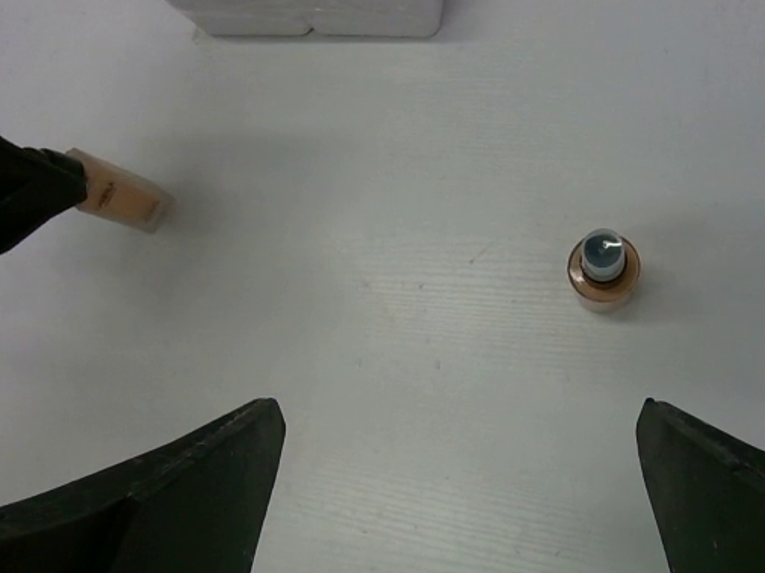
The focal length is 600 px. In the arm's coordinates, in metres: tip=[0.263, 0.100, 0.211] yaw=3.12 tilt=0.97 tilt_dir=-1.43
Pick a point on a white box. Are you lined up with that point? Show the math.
White box: at (230, 0)
Going straight down, the gripper lands at: (543, 393)
Offset right in the picture ≈ -0.189 m
Offset up in the picture ≈ 0.251 m
Picture right, in the arm's axes = (cos(yaw), sin(yaw)) = (cos(3.12), sin(3.12)) = (-1.000, 0.022)
Picture up, in the arm's axes = (-sin(yaw), cos(yaw)) = (-0.022, -1.000)
Move = offset right × picture right + offset up × picture up = -0.189 × (-1.000, 0.022) + 0.251 × (-0.022, -1.000) = (0.183, -0.255) m
New position = tip + move = (0.263, 0.100) + (0.183, -0.255) = (0.446, -0.155) m
Distance to move = √(0.183² + (-0.255)²) = 0.314 m
Lined up (within 0.02 m)? 0.314 ≥ 0.02, so no
